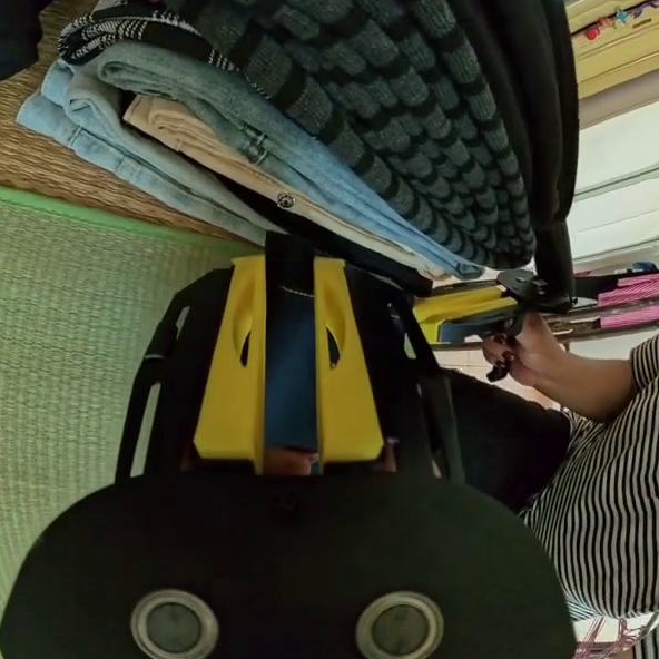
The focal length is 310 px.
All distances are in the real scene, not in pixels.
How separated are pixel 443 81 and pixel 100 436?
0.314 meters

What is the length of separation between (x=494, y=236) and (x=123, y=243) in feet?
1.084

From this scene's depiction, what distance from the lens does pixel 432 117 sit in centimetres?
13.2

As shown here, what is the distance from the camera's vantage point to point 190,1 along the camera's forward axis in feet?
0.223

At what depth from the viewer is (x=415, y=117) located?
0.135m

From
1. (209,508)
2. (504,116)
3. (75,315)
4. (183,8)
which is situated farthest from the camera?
(75,315)

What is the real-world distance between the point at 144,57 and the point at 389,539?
0.673 feet

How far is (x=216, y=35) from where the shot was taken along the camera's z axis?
0.086 meters

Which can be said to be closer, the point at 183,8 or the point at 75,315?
the point at 183,8

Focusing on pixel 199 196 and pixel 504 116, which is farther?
pixel 199 196

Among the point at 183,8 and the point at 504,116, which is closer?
the point at 183,8

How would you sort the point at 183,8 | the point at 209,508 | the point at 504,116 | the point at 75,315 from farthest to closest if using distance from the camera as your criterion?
the point at 75,315 > the point at 504,116 > the point at 183,8 > the point at 209,508

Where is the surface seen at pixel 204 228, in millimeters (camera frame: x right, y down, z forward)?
(-110, -87, 251)

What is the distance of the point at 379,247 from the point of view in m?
0.305

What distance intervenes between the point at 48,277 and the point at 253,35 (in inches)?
8.46

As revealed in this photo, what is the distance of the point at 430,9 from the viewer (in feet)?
0.240

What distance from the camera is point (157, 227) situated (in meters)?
0.222

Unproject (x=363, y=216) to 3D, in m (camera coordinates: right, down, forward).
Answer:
(0.029, -0.091, 0.245)

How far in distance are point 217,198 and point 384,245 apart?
0.164 meters

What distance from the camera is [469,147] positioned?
15.7 centimetres

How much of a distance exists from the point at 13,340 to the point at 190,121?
0.666 ft

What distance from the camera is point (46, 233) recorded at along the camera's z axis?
6.47 inches

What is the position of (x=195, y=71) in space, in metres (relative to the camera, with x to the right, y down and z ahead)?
(-0.066, -0.128, 0.112)
